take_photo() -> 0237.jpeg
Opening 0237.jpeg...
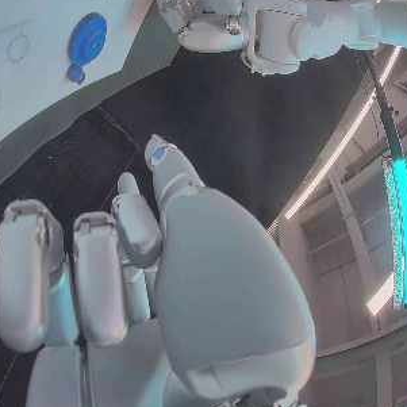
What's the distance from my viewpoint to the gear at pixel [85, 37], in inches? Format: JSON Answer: {"result_in": 6.2}
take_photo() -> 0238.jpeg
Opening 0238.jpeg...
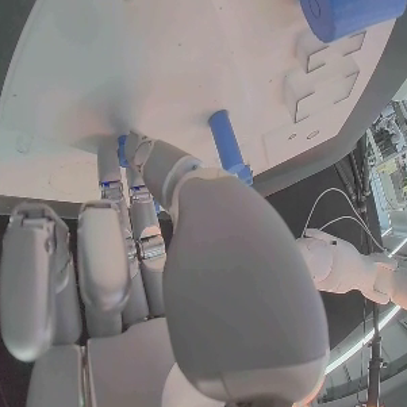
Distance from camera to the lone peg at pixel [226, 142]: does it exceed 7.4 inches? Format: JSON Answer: {"result": false}
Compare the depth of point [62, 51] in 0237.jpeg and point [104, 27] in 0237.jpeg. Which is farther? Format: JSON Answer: {"result": "point [104, 27] in 0237.jpeg"}
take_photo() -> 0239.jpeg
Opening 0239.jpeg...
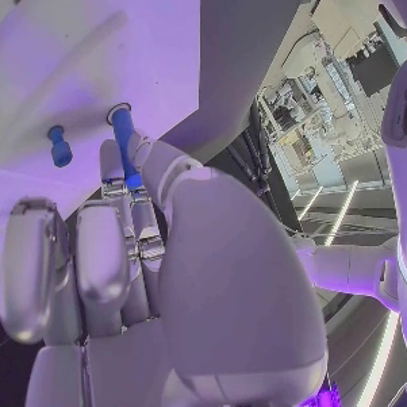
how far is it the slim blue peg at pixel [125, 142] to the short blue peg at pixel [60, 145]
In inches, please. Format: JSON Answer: {"result_in": 1.8}
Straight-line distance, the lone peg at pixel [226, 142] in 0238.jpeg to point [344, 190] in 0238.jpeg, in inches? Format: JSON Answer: {"result_in": 31.3}
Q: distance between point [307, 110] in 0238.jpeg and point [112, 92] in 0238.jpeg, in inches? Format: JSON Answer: {"result_in": 6.7}
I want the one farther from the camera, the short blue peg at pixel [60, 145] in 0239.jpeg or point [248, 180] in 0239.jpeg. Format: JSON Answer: {"result": "point [248, 180] in 0239.jpeg"}
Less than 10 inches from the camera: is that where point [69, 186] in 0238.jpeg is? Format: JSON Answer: {"result": true}
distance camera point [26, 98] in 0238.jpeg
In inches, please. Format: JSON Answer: {"result_in": 2.6}
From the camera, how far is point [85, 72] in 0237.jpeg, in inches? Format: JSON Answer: {"result_in": 9.0}
